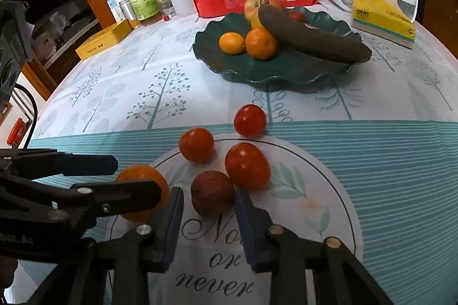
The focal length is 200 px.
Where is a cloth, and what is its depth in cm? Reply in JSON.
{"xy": [330, 228], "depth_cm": 10.6}
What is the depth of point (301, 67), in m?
0.20
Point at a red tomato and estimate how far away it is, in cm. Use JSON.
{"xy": [248, 166], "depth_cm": 12.4}
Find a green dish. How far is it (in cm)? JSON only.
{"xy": [288, 75], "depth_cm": 18.6}
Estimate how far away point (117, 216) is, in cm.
15.5
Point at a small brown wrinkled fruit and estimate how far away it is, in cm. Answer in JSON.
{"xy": [213, 193], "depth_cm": 11.6}
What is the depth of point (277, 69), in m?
0.20
